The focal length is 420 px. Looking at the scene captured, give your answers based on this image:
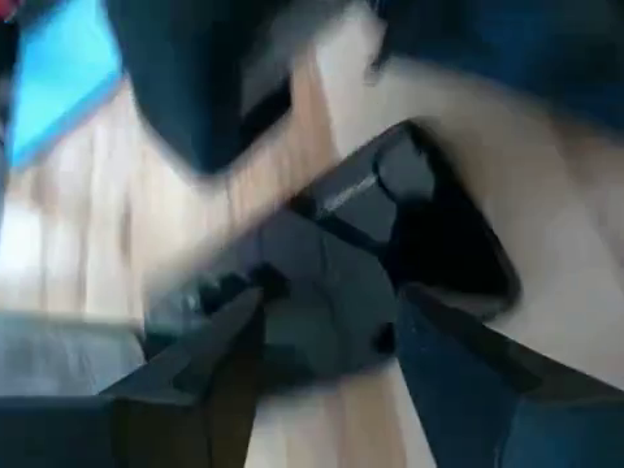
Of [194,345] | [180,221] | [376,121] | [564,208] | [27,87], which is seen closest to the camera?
[194,345]

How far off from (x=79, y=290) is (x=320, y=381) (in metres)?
0.181

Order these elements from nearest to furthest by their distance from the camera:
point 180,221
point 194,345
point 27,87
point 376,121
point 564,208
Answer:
point 194,345 < point 564,208 < point 376,121 < point 180,221 < point 27,87

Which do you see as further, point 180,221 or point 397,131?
point 180,221

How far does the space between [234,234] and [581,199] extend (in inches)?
5.27

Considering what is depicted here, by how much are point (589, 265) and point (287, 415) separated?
0.108 metres

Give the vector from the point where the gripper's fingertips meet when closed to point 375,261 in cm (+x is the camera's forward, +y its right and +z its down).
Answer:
(3.8, 1.7, -0.9)

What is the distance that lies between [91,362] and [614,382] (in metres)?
0.174

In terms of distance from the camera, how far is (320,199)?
169 millimetres

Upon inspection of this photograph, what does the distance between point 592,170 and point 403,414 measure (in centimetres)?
9.1

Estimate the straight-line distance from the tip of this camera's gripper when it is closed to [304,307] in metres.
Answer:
0.050

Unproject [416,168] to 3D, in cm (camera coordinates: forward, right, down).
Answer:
(14.9, 3.6, -2.3)

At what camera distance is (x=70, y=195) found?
0.296 meters

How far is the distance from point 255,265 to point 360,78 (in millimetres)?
91

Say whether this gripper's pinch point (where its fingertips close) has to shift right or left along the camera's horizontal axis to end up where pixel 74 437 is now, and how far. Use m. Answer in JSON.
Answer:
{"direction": "left", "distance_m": 0.025}

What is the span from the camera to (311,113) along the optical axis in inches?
7.56

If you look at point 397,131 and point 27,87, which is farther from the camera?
point 27,87

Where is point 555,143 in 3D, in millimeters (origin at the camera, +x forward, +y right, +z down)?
(133, 74, -28)

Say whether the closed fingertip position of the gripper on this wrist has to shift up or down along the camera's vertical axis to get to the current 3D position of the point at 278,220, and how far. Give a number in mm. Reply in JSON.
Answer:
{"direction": "up", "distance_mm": 24}

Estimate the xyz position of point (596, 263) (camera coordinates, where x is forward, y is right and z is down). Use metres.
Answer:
(0.119, 0.077, 0.008)

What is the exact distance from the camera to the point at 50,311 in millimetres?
267

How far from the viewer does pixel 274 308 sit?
16.5cm

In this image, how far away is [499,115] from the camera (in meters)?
0.145

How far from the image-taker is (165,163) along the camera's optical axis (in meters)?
0.243

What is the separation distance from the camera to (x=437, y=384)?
82mm

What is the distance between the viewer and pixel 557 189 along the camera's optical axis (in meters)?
0.129

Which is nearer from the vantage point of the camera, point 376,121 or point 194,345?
point 194,345
